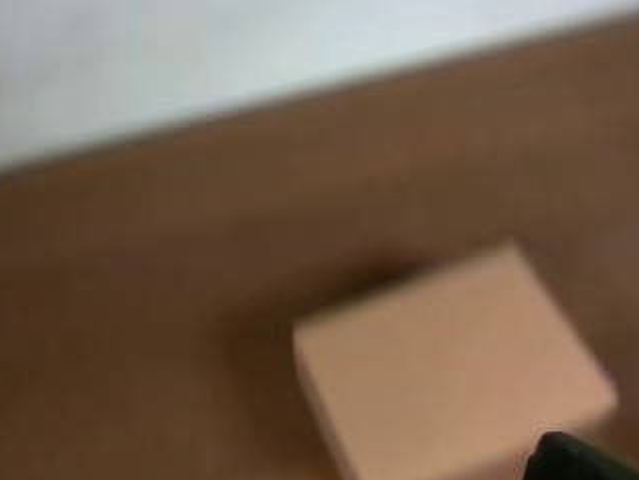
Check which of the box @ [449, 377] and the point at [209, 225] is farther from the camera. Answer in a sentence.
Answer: Looking at the box @ [449, 377] and the point at [209, 225], the one further back is the point at [209, 225].
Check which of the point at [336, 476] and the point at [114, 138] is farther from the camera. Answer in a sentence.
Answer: Looking at the point at [336, 476] and the point at [114, 138], the one further back is the point at [114, 138].
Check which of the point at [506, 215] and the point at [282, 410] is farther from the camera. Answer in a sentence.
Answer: Looking at the point at [506, 215] and the point at [282, 410], the one further back is the point at [506, 215].
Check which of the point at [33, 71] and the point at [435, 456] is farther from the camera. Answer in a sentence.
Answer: Looking at the point at [33, 71] and the point at [435, 456], the one further back is the point at [33, 71].
